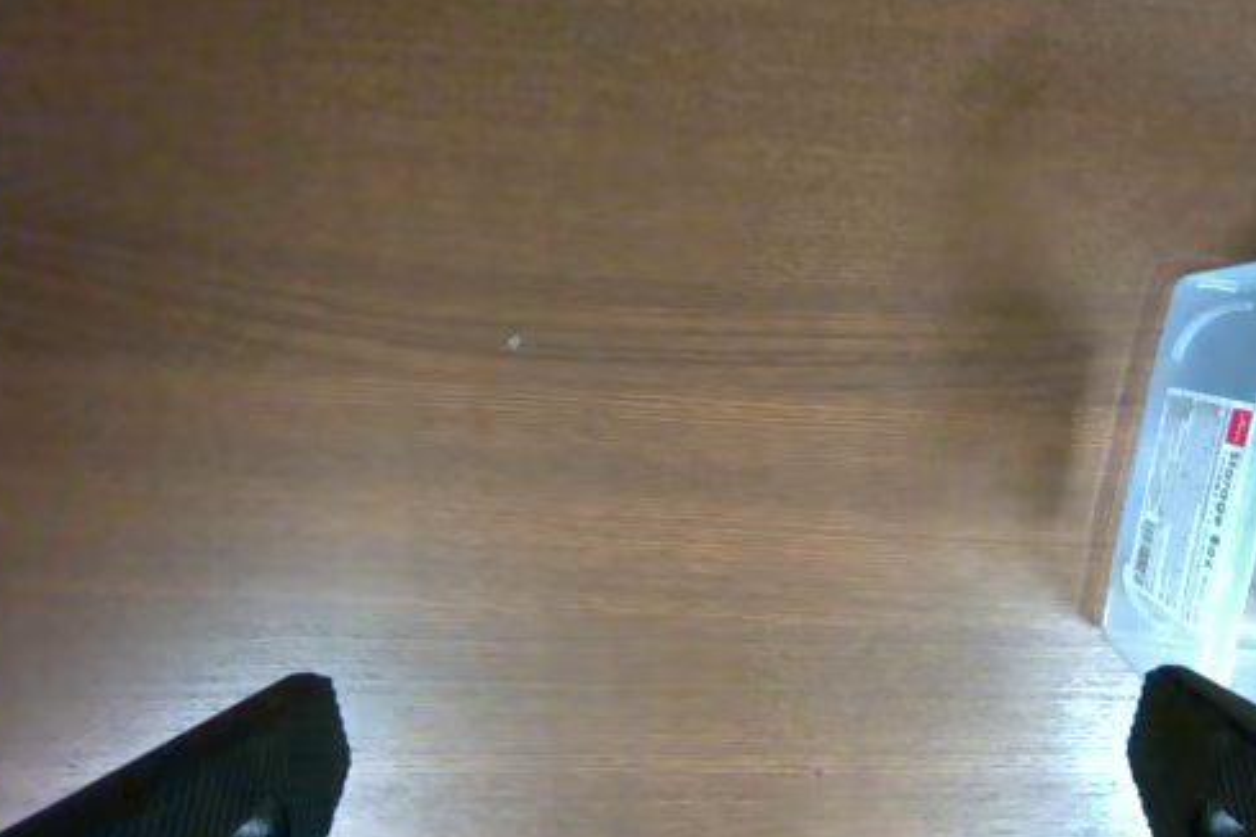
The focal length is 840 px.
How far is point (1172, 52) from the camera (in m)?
0.335
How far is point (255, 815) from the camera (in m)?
0.079
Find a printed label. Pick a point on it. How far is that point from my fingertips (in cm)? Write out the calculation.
Where the fingertips would meet: at (738, 715), depth ≈ 9.5 cm
Printed label: at (1200, 435), depth ≈ 29.5 cm
Forward = object depth - fingertip depth = 29.5 - 9.5 = 20.0 cm
Right of the fingertips ≈ 16.2 cm
Down from the fingertips ≈ -2.9 cm
Total distance = √(forward² + right² + down²) = √(20.0² + 16.2² + (-2.9)²) = 25.9 cm
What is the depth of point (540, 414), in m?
0.348
